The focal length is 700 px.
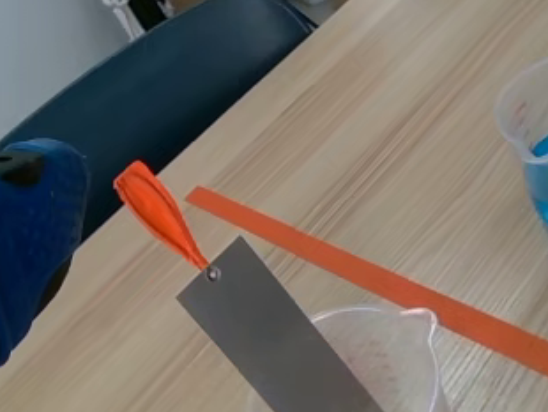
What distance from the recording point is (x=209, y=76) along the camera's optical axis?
764 millimetres

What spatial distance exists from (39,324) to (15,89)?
112.4 centimetres

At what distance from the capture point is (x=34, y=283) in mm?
107

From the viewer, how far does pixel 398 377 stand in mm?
363

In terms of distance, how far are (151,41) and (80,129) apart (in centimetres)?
13.0

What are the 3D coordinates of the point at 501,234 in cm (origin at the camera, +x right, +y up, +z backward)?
(15.0, -1.8, -45.3)

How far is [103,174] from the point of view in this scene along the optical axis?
721 millimetres

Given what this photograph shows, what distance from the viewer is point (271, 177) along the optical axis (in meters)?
0.609

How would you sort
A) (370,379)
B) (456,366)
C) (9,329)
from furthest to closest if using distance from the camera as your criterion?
1. (456,366)
2. (370,379)
3. (9,329)

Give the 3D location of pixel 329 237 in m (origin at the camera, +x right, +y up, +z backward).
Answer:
(0.042, -0.023, -0.522)

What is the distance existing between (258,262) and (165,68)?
47.6 cm

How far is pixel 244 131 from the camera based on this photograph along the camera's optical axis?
2.238 ft

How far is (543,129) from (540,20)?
8.09 inches

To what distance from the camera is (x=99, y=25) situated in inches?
77.24

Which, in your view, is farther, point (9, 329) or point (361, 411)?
point (361, 411)

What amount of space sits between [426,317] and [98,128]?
508mm

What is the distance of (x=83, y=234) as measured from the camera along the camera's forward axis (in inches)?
27.34

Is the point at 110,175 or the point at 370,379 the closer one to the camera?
the point at 370,379

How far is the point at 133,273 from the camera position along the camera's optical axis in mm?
593

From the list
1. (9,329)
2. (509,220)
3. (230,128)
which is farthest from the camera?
(230,128)

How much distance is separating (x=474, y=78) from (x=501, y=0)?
0.405ft

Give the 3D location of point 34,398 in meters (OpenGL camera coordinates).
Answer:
(-0.180, -0.145, -0.533)

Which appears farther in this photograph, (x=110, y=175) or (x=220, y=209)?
(x=110, y=175)
